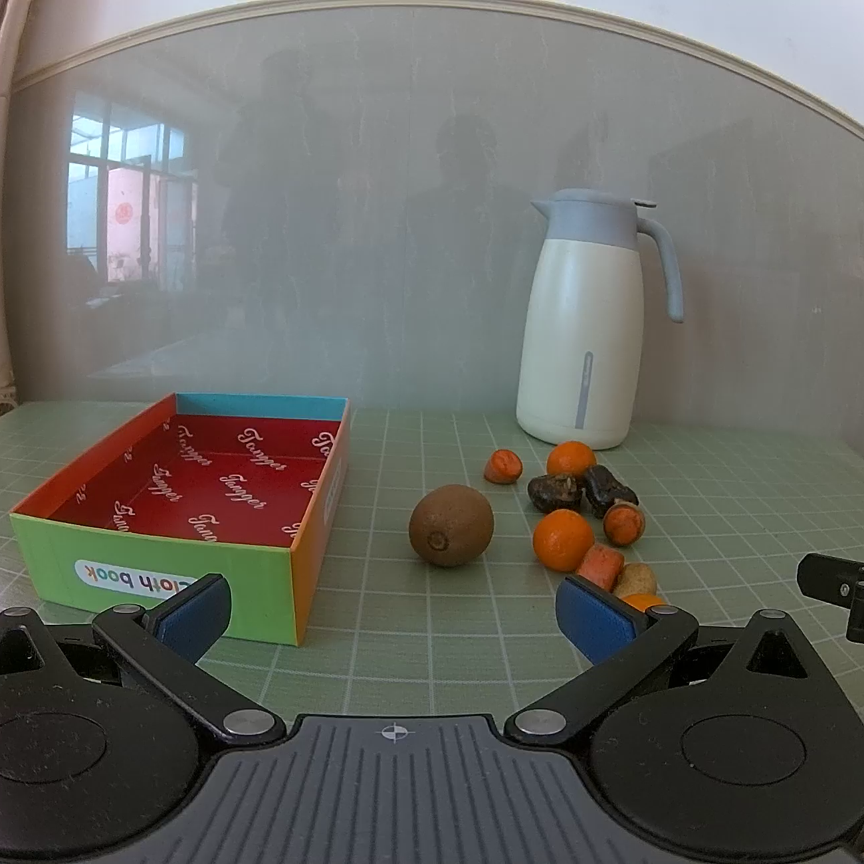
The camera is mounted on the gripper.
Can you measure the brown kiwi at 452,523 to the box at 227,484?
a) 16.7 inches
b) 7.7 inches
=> b
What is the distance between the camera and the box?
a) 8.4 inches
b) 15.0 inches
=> b
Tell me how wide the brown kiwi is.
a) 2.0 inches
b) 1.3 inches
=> a
